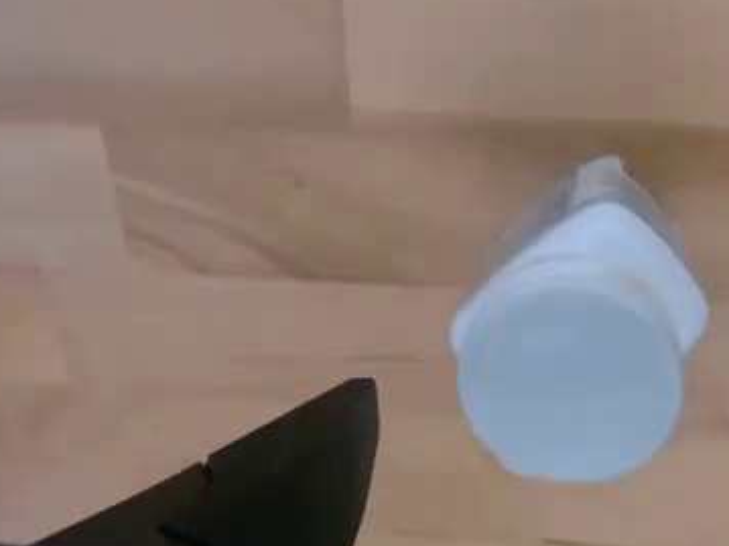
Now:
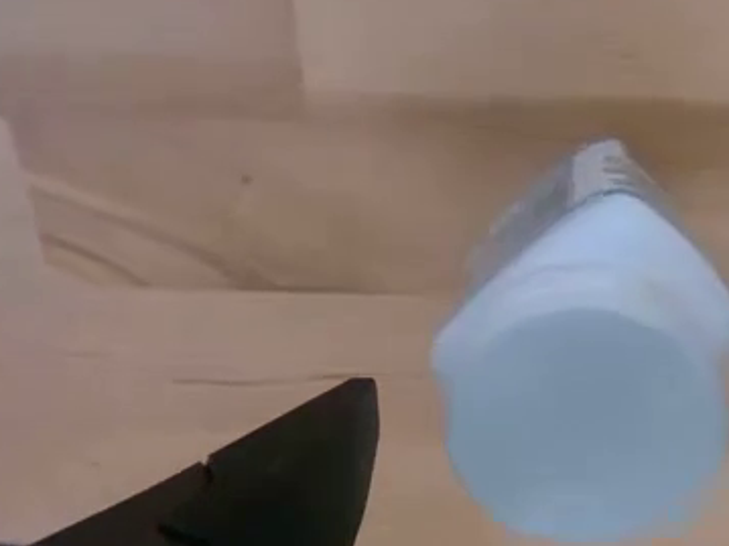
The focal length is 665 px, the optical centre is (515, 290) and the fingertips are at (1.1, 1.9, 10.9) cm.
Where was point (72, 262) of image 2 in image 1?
[148, 251]
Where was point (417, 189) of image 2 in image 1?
[446, 196]
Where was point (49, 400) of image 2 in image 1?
[123, 371]
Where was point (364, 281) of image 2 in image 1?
[399, 273]
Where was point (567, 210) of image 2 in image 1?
[564, 215]
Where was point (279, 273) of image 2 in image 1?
[324, 265]
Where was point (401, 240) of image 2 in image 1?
[430, 239]
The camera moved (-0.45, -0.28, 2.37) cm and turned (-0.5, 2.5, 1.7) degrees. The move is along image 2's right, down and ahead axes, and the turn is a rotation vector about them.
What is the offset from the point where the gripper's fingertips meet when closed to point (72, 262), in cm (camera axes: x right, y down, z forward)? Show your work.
Match in image 1: (148, 251)
Lens distortion: small
With the camera's turn undone = (148, 251) rotated by (0.5, -2.5, -1.7) degrees = (108, 256)
Parallax in x = 108 - 72 = 36 px
Pixels from centre = 108 - 515 = -407 px
Depth = (focal length * move right - pixels from centre * move ahead) / parallax = (665 * (-0.45) - (-407) * 2.37) / 36 = (-299.25 - (-964.59)) / 36 = 665.34 / 36 = 18.5 cm
Right of the camera ~ -12.5 cm
Down from the camera ~ -0.8 cm
Offset = (right, down, depth) - fingertips = (-12.5, -0.8, 18.5) - (1.1, 1.9, 10.9) = (-13.6, -2.7, 7.6) cm
Between the fingers? no
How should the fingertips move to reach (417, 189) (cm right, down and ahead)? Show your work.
Match in image 1: (446, 196)
Lens distortion: small
With the camera's turn undone = (446, 196) rotated by (0.5, -2.5, -1.7) degrees = (414, 192)
Parallax in x = 414 - 417 = -3 px, too small to triangulate
Depth by eye ~ 16.4 cm
Right of the camera = (x - centre x) * depth / focal length = (417 - 515) * 16.4 / 665 = -2.4 cm
Down from the camera = (y - centre y) * depth / focal length = (189 - 290) * 16.4 / 665 = -2.5 cm
Offset = (right, down, depth) - fingertips = (-2.4, -2.5, 16.4) - (1.1, 1.9, 10.9) = (-3.5, -4.4, 5.5) cm
Between the fingers? no
